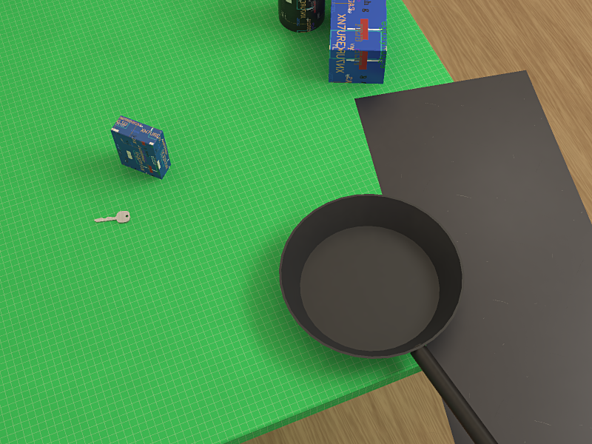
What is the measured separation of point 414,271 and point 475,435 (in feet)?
0.841

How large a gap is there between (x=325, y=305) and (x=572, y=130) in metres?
1.115

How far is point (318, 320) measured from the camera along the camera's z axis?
1162 millimetres

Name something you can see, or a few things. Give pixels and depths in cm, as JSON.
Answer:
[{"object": "box", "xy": [141, 146], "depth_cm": 122.6}, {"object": "key", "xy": [118, 217], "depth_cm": 124.7}]

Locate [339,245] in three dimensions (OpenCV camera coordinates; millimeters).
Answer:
(59, 32, 1219)

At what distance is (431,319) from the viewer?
1.160 metres

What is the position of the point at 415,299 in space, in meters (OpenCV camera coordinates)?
(0.158, 0.102, 1.175)

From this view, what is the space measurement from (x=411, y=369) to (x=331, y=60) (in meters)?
0.479

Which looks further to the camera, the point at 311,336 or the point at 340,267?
the point at 340,267

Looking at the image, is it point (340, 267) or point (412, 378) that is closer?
point (340, 267)

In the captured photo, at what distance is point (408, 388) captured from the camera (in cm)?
174.5

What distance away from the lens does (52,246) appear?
1229mm

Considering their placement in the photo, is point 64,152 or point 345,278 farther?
point 64,152

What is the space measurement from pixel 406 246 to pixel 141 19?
587mm

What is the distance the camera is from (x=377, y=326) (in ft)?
3.793

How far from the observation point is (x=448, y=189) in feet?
4.156

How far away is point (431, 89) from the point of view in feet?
4.460

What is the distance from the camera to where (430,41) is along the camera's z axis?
7.215 ft
